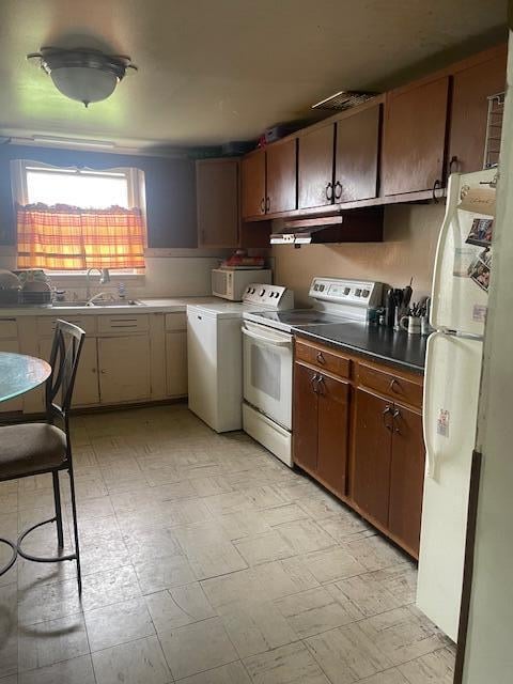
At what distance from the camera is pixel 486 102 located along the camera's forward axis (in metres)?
2.03

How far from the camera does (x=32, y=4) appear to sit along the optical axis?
1904 mm

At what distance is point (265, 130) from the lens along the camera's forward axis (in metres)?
3.93

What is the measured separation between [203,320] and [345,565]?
2151mm

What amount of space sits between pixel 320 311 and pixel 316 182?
93 centimetres

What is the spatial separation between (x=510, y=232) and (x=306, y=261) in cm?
340

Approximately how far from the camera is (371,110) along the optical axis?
2.72m

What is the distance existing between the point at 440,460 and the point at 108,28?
7.03 feet

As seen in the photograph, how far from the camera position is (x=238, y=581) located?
2.09 m

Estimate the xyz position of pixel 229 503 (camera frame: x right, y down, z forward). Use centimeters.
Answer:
(-15, 87, 274)

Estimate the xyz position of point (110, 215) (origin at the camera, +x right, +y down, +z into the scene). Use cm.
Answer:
(-131, -113, 456)

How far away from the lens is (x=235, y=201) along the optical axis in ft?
14.8

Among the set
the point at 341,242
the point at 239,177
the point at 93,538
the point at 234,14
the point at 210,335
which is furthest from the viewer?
the point at 239,177

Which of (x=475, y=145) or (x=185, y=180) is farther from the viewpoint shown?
(x=185, y=180)

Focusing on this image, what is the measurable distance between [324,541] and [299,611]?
0.50m

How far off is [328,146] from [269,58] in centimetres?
80

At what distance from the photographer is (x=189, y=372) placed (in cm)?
420

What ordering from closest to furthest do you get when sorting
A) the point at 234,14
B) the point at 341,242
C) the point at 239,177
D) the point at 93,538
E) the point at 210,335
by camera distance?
the point at 234,14, the point at 93,538, the point at 341,242, the point at 210,335, the point at 239,177

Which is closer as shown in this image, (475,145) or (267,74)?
(475,145)

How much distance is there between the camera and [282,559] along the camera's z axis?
225 centimetres

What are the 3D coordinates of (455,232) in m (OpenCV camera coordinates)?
(0.64, -0.35, 1.63)

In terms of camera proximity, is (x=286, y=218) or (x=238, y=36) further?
(x=286, y=218)

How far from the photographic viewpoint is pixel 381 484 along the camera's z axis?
2.29 m
